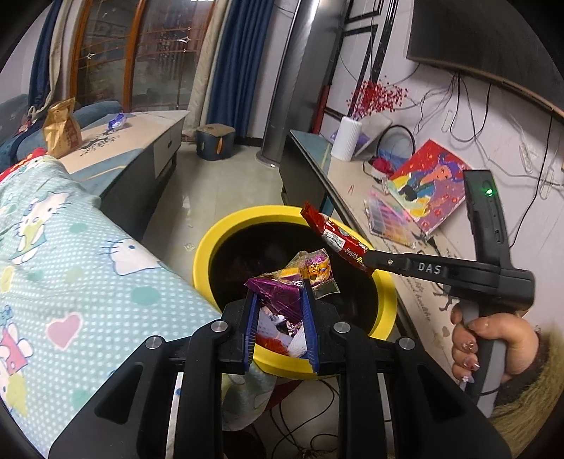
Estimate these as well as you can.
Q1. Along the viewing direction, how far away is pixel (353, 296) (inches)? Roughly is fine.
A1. 13 inches

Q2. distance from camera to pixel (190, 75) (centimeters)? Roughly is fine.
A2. 159 centimeters

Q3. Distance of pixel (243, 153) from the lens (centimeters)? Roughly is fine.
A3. 181 centimeters

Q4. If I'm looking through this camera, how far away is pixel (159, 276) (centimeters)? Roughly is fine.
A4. 15 centimeters

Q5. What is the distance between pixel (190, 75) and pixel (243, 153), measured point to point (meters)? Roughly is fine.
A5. 1.04 meters

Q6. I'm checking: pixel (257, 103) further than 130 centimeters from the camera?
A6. yes

